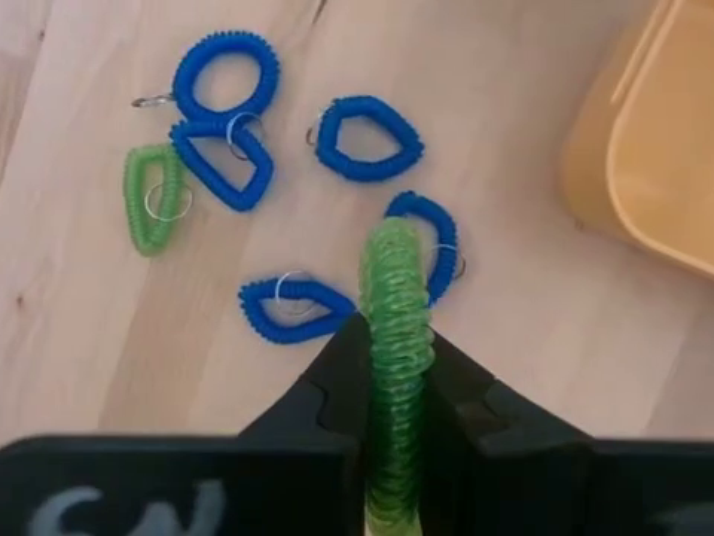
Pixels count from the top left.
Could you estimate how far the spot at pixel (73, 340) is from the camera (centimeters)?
I'd say 26.2 cm.
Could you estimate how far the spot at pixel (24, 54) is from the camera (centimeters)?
I'd say 25.2 cm.
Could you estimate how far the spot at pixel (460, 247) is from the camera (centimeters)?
I'd say 26.6 cm.
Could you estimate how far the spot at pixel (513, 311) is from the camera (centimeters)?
I'd say 26.9 cm.
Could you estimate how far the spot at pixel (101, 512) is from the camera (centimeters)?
I'd say 3.6 cm.
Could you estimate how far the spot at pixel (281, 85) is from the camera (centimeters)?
I'd say 25.7 cm.
